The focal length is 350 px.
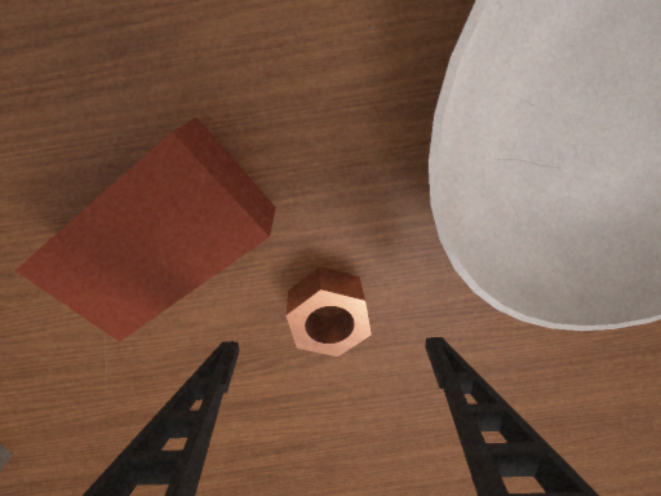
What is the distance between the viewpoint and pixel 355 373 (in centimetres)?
21.8

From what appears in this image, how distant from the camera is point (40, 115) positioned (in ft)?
0.45

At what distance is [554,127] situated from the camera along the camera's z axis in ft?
0.47

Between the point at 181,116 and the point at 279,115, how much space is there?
39 millimetres

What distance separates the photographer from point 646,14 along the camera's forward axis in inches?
4.97

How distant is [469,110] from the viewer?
127mm

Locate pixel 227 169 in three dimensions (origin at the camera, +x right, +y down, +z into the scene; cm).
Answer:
(-4.0, -3.1, 13.6)

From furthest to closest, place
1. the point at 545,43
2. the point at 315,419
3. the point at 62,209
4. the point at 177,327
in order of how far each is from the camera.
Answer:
the point at 315,419 → the point at 177,327 → the point at 62,209 → the point at 545,43

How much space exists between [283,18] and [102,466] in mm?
312

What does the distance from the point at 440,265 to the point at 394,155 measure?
65 mm

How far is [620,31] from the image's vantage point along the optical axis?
0.13 m

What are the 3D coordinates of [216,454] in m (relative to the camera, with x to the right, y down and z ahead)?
(-0.083, 0.150, 0.253)

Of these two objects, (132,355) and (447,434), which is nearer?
(132,355)

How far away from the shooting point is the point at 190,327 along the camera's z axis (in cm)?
19.3

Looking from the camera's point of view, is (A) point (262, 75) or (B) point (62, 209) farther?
(B) point (62, 209)

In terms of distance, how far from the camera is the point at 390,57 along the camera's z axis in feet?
0.43

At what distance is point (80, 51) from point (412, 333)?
201 millimetres
